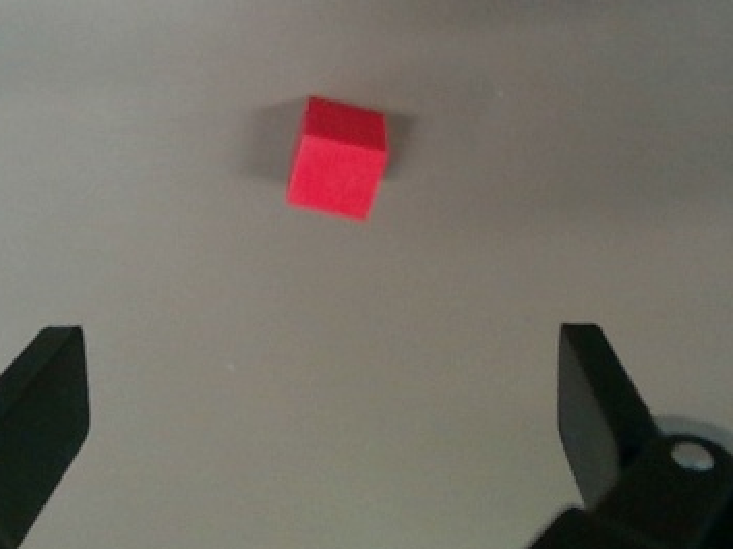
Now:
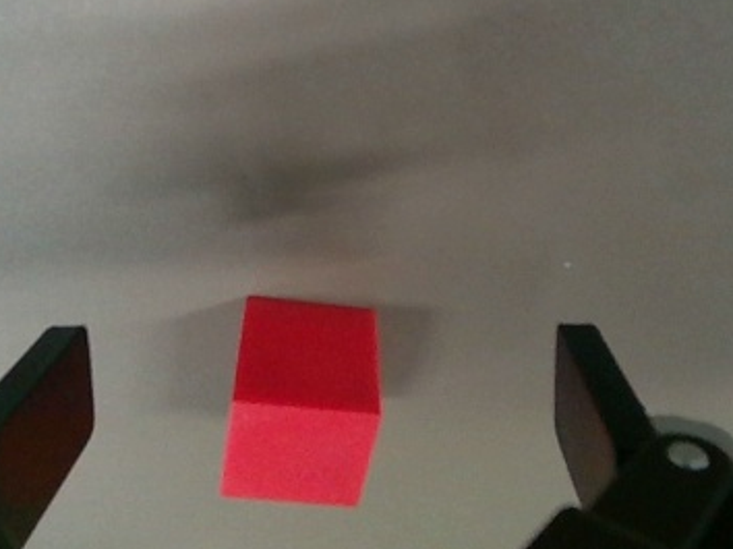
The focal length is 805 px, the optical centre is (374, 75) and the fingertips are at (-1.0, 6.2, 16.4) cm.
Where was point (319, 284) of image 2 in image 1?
[353, 94]
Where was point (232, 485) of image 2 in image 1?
[293, 198]
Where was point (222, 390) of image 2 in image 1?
[285, 151]
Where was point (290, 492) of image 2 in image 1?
[327, 205]
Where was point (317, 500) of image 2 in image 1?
[343, 212]
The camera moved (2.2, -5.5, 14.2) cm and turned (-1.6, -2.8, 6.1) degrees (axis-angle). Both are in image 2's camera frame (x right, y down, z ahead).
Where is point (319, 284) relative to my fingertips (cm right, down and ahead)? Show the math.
Match in image 1: (353, 94)
Lens distortion: small
Without the rotation = (353, 94) rotated by (1.6, 2.8, -6.1) degrees = (393, 72)
Disparity in y = 72 - 284 = -212 px
Pixels from centre = 72 - 75 = -3 px
Depth = (focal length * move down - pixels from centre * move ahead) / disparity = (805 * (-5.5) - (-3) * 14.2) / (-212) = (-4427.5 - (-42.6)) / (-212) = -4384.9 / (-212) = 20.7 cm
Right of the camera = (x - centre x) * depth / focal length = (319 - 374) * 20.7 / 805 = -1.4 cm
Down from the camera = (y - centre y) * depth / focal length = (284 - 75) * 20.7 / 805 = 5.4 cm
Offset = (right, down, depth) - fingertips = (-1.4, 5.4, 20.7) - (-1.0, 6.2, 16.4) = (-0.4, -0.8, 4.3) cm
Between the fingers? no
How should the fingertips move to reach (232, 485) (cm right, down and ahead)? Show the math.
Match in image 1: (293, 198)
Lens distortion: small
Without the rotation = (293, 198) rotated by (1.6, 2.8, -6.1) degrees = (345, 181)
Disparity in y = 181 - 485 = -304 px
Pixels from centre = 181 - 75 = 106 px
Depth = (focal length * move down - pixels from centre * move ahead) / disparity = (805 * (-5.5) - 106 * 14.2) / (-304) = (-4427.5 - 1505.2) / (-304) = -5932.7 / (-304) = 19.5 cm
Right of the camera = (x - centre x) * depth / focal length = (232 - 374) * 19.5 / 805 = -3.4 cm
Down from the camera = (y - centre y) * depth / focal length = (485 - 75) * 19.5 / 805 = 9.9 cm
Offset = (right, down, depth) - fingertips = (-3.4, 9.9, 19.5) - (-1.0, 6.2, 16.4) = (-2.4, 3.7, 3.1) cm
Between the fingers? no
